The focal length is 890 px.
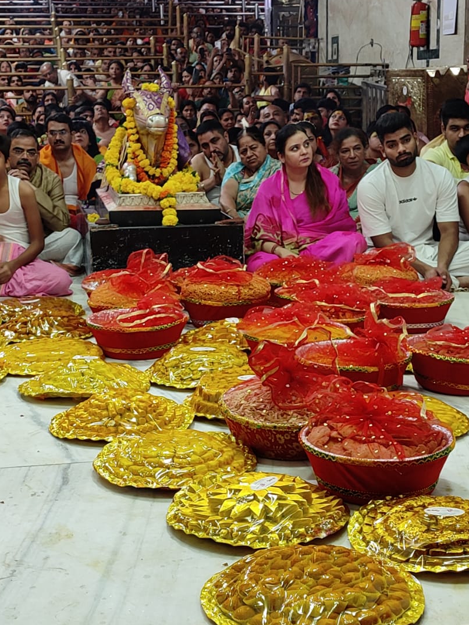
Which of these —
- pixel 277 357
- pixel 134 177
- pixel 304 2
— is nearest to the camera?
pixel 277 357

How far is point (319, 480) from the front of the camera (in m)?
2.16

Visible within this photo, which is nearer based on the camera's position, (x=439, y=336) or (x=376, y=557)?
(x=376, y=557)

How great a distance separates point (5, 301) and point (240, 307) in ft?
3.65

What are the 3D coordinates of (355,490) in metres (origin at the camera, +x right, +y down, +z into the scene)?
(0.28, 0.42, 2.08)

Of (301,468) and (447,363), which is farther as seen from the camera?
(447,363)

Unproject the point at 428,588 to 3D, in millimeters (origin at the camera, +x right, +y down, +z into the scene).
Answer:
(392, 557, 1783)

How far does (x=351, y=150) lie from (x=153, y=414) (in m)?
2.98

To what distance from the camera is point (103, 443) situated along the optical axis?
2597 mm

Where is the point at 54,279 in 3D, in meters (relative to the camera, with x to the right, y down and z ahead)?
(-0.90, -0.17, 4.43)

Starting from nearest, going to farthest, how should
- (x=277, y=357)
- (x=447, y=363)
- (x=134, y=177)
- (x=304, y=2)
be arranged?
(x=277, y=357)
(x=447, y=363)
(x=134, y=177)
(x=304, y=2)

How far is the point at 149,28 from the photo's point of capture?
15826mm

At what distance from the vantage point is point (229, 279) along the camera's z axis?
371cm

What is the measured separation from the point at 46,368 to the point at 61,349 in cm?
14

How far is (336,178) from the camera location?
4839 mm

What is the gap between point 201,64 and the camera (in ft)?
41.7

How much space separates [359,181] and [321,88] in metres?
6.49

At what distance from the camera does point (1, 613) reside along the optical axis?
5.68ft

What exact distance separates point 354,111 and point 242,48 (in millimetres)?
3055

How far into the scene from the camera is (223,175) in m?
6.04

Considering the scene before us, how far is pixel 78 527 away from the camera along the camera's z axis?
209 centimetres

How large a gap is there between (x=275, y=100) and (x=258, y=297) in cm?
477

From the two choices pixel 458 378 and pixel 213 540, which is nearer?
pixel 213 540
